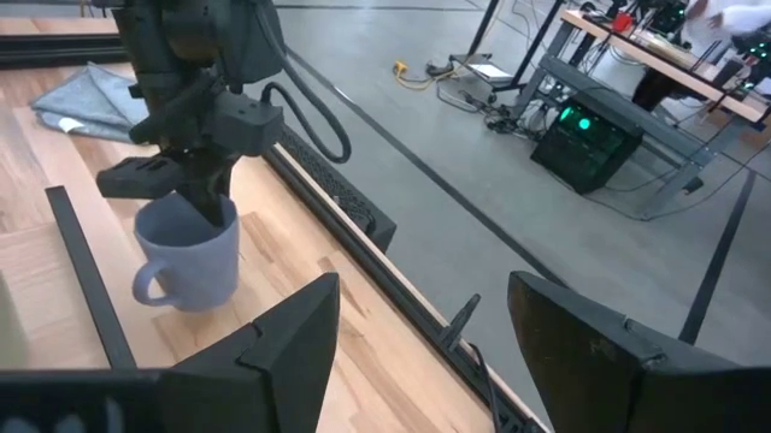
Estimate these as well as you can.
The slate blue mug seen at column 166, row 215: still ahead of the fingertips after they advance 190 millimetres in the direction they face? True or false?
true
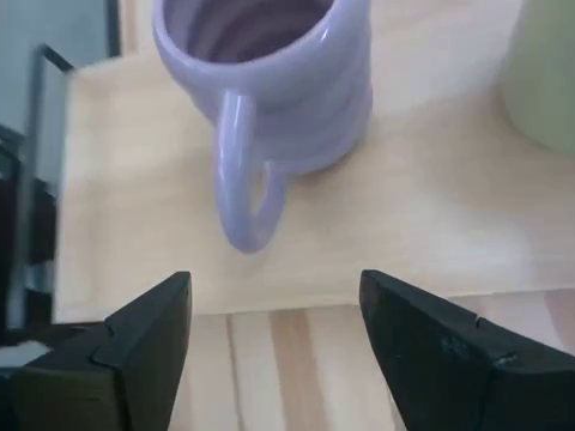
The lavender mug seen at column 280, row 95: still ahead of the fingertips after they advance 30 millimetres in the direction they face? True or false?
true
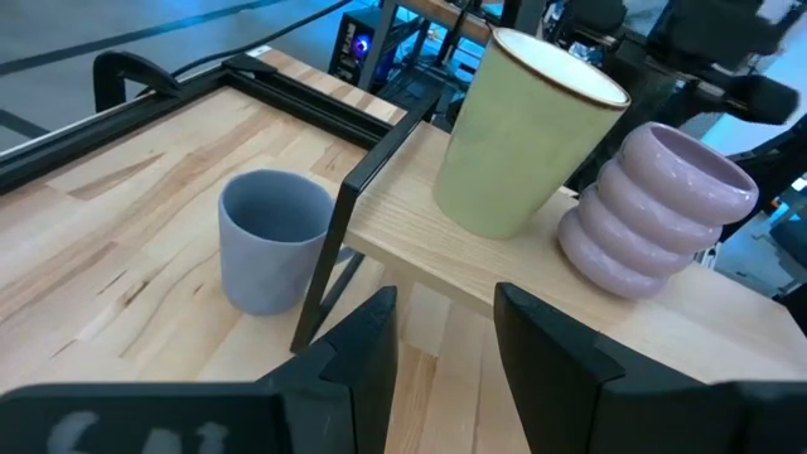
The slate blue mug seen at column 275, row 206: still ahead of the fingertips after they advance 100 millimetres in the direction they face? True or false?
true
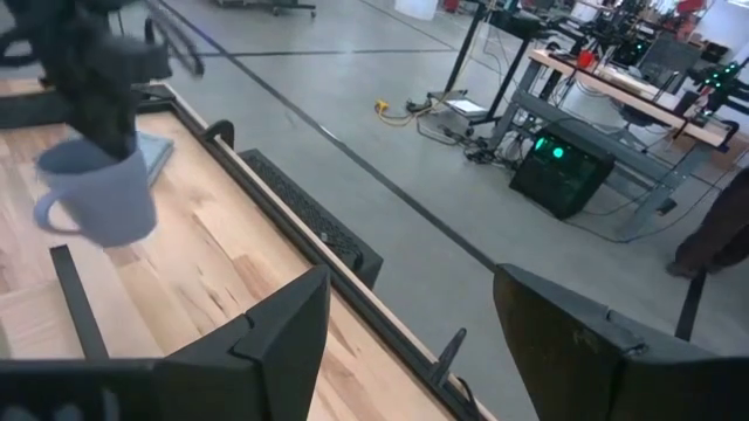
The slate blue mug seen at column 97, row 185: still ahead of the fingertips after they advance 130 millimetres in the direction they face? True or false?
true
